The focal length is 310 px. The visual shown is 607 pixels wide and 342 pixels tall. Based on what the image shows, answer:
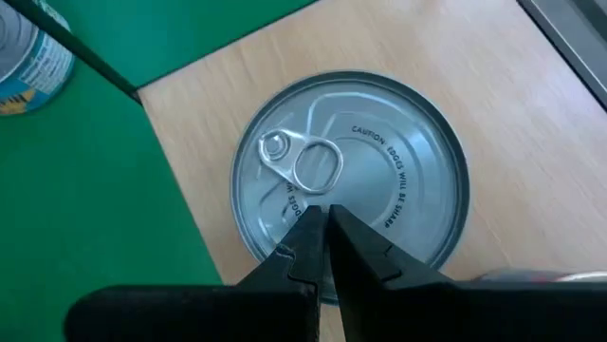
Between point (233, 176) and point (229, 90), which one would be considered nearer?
point (233, 176)

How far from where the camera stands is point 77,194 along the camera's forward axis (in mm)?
192

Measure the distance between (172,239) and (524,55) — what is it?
214 millimetres

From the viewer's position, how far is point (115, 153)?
0.197 metres

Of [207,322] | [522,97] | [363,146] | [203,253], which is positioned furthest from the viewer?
[203,253]

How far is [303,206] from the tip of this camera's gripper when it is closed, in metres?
0.015

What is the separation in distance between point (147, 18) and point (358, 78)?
0.176 meters

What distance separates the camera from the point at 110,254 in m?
0.184

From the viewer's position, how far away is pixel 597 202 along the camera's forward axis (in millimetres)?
133

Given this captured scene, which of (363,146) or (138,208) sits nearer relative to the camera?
(363,146)

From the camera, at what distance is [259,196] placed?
12.3cm

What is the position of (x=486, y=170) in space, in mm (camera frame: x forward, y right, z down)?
(139, 85, 1)

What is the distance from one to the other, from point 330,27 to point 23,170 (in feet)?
0.695

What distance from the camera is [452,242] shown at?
120 mm

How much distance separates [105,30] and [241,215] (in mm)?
188

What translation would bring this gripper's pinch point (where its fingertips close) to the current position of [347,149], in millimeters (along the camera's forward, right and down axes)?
(15, 9, -26)

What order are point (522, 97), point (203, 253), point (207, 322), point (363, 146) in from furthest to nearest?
1. point (203, 253)
2. point (522, 97)
3. point (363, 146)
4. point (207, 322)

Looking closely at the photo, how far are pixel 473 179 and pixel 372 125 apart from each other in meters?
0.056

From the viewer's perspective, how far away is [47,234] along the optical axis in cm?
18.8

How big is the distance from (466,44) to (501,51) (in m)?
0.017

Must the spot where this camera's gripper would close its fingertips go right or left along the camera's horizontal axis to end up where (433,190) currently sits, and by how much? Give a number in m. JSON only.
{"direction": "right", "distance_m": 0.043}

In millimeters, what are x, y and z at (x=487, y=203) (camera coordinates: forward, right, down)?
(136, 84, 16)

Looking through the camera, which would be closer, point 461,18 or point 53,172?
point 461,18

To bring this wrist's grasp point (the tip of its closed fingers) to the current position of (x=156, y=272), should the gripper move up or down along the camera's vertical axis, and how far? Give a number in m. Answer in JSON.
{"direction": "down", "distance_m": 0.043}

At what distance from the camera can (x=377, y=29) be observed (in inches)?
6.15

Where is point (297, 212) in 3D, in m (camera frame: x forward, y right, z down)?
(0.121, -0.001, 0.017)

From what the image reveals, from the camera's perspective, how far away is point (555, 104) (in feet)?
0.470
